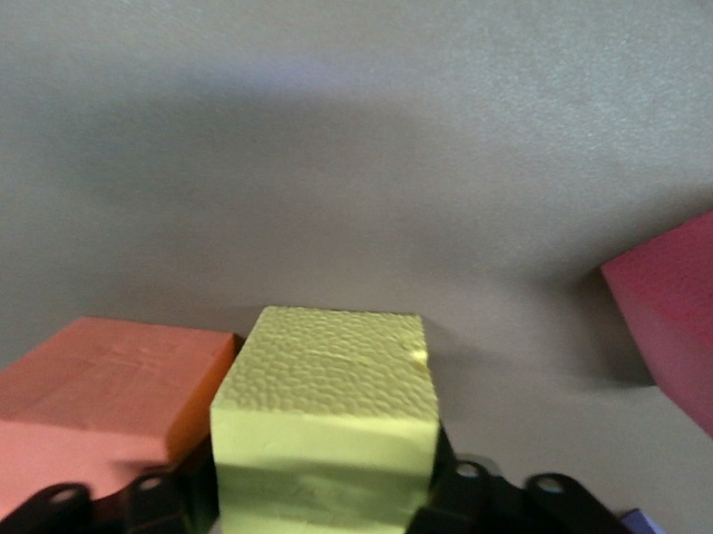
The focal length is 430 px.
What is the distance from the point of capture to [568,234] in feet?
0.475

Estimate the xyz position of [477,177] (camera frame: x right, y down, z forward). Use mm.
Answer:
(38, -30, 140)

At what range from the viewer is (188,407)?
0.130 meters

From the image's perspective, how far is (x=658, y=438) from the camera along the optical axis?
17.1 centimetres

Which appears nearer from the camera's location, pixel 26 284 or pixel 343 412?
pixel 343 412

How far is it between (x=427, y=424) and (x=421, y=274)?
0.062 meters

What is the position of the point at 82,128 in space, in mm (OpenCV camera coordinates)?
(-92, -47, 142)

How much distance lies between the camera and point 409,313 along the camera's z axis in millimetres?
158

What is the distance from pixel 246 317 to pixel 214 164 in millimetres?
57

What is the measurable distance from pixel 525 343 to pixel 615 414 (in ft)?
0.164

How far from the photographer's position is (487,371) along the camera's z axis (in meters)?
0.165

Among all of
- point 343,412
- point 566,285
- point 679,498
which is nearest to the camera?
point 343,412

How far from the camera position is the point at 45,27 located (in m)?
0.132

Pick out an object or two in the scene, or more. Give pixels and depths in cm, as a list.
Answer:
- red block (667, 313): 11.2 cm
- yellow block (329, 411): 10.3 cm
- orange block (99, 399): 12.6 cm

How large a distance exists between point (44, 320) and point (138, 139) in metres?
0.086

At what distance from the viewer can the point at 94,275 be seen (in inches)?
6.33

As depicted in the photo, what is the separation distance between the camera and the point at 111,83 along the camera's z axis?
0.136 meters

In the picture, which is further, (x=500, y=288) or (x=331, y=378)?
(x=500, y=288)
